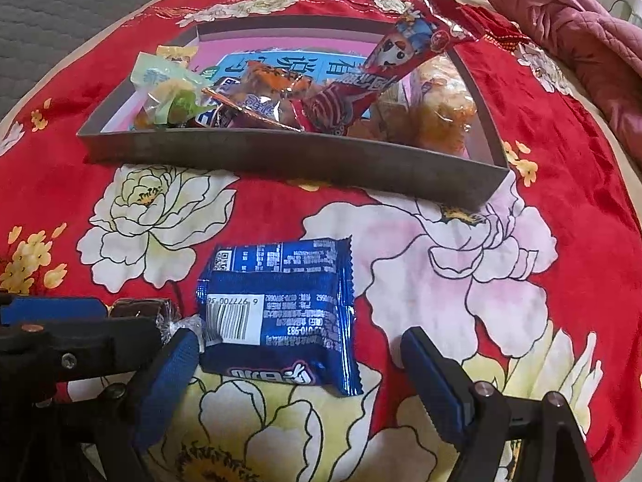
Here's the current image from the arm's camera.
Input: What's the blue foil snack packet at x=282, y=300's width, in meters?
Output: Around 0.062 meters across.
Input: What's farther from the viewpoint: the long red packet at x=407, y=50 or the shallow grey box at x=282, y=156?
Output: Farther: the shallow grey box
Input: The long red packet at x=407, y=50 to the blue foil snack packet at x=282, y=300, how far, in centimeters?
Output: Approximately 12.6 centimeters.
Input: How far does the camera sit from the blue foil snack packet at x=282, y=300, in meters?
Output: About 0.109 meters from the camera.
